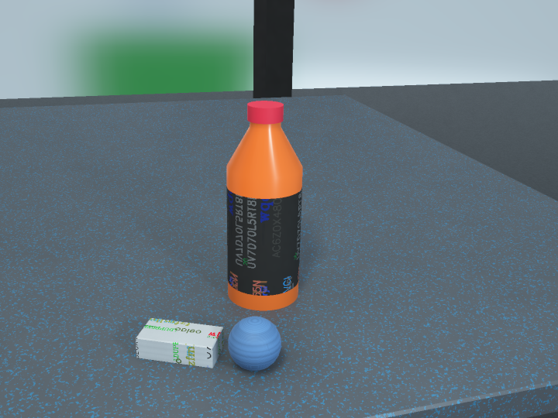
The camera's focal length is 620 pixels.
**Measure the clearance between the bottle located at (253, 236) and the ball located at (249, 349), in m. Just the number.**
0.061

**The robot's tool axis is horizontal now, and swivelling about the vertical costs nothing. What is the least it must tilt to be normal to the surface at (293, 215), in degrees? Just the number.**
0

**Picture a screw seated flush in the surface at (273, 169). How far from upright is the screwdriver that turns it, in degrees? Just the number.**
61

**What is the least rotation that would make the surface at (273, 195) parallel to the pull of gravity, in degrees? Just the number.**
1

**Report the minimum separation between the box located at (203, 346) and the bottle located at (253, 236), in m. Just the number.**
0.061

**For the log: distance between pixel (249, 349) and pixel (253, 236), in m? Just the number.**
0.109

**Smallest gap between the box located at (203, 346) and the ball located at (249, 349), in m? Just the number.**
0.010

